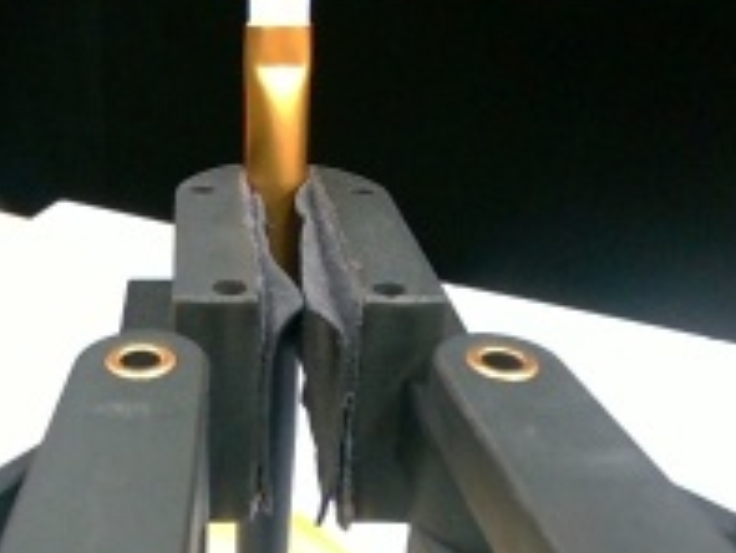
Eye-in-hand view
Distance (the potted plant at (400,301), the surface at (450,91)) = No potted plant visible
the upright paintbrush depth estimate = 4.3 inches
